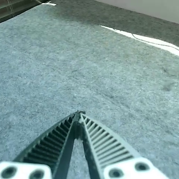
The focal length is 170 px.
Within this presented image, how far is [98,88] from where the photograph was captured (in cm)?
28.4

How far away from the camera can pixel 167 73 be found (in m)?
0.304

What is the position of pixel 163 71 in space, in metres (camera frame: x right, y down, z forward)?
(0.135, -0.032, 0.307)

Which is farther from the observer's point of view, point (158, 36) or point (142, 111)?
point (158, 36)

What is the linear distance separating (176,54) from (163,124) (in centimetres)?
17.3

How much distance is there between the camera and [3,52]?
35.2 cm

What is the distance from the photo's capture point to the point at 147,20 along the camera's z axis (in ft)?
1.413

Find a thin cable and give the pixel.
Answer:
(156, 44)

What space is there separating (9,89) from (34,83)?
0.042 m

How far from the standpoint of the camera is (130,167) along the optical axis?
2.96 inches

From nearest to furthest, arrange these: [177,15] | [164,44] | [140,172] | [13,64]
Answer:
[140,172] → [13,64] → [164,44] → [177,15]

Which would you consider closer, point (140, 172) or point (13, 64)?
point (140, 172)

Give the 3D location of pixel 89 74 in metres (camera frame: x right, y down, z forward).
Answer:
(0.001, -0.026, 0.304)

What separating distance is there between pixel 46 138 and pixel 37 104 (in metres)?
0.174

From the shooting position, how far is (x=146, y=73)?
0.306 m

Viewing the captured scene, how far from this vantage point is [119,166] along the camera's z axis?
76 millimetres

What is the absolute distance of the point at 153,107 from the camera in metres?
0.257

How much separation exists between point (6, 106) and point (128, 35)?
294 millimetres
